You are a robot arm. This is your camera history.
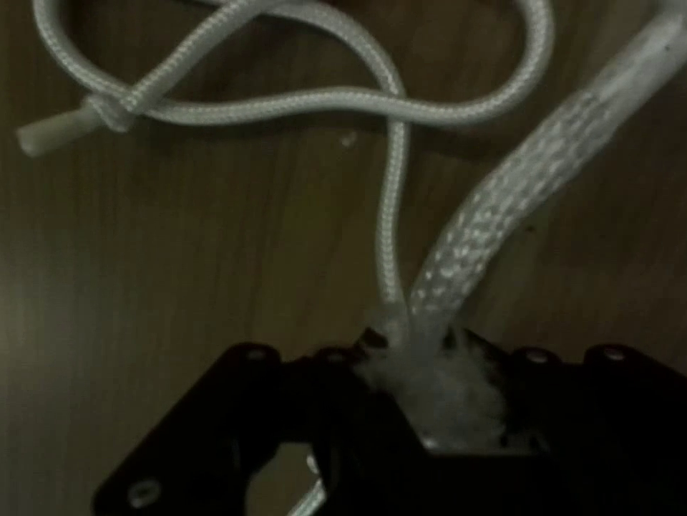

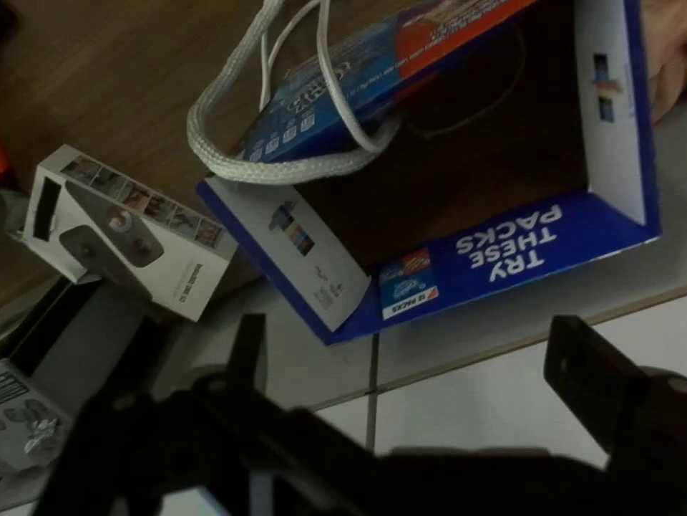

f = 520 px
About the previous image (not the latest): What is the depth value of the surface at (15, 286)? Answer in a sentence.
It's roughly 7.1 inches from the lens.
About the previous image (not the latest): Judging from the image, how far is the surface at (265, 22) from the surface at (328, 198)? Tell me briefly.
Estimated: 2.2 inches.
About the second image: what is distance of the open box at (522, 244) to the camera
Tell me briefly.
Maybe 15.5 inches.
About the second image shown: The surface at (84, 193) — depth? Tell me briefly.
Roughly 22.3 inches from the viewpoint.
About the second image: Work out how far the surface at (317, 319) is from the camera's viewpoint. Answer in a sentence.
The surface at (317, 319) sits about 16.1 inches away.
